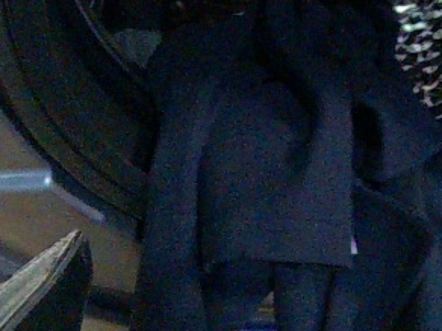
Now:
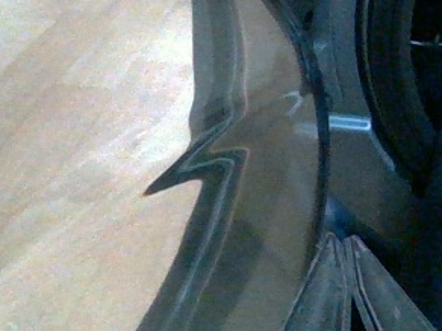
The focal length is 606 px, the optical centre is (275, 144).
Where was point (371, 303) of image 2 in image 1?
on the gripper
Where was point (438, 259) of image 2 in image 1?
out of view
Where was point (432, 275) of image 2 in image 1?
out of view
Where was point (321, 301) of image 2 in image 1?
on the gripper
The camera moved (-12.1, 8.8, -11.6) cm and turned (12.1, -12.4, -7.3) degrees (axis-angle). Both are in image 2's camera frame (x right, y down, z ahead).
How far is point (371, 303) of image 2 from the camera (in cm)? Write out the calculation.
In image 1: it moves with the camera, so can't triangulate
Depth by eye ≈ 8.0 cm
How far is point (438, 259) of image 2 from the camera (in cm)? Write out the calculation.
In image 1: out of view, so can't triangulate
Depth by eye ≈ 40.9 cm
